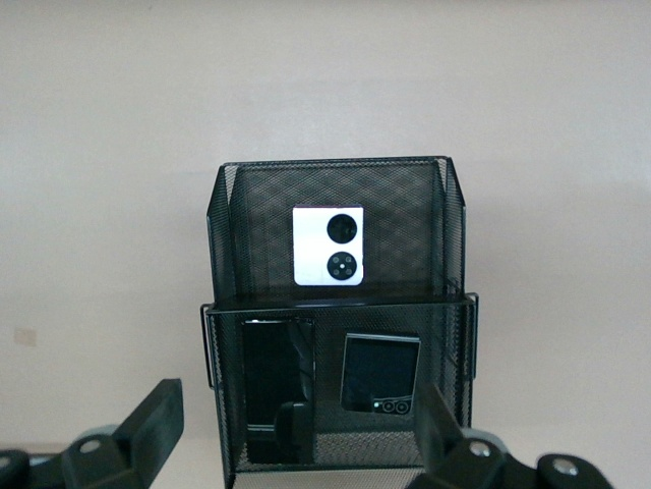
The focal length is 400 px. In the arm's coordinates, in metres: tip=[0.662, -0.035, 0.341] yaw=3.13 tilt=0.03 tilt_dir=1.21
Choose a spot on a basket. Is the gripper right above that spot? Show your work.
Basket: at (336, 178)
Where the gripper would land: (318, 266)
Offset right in the picture ≈ 0.022 m
Offset up in the picture ≈ 0.094 m
Picture right, in the arm's axes = (cos(yaw), sin(yaw)) = (cos(3.13), sin(3.13)) = (-1.000, 0.012)
Picture up, in the arm's axes = (-sin(yaw), cos(yaw)) = (-0.012, -1.000)
Move = offset right × picture right + offset up × picture up = 0.022 × (-1.000, 0.012) + 0.094 × (-0.012, -1.000) = (-0.023, -0.094) m
Goal = tip + move = (0.662, -0.035) + (-0.023, -0.094) = (0.639, -0.129) m
Length of the move = √((-0.023)² + (-0.094)²) = 0.097 m
Lined up (within 0.02 m)? 0.097 ≥ 0.02, so no
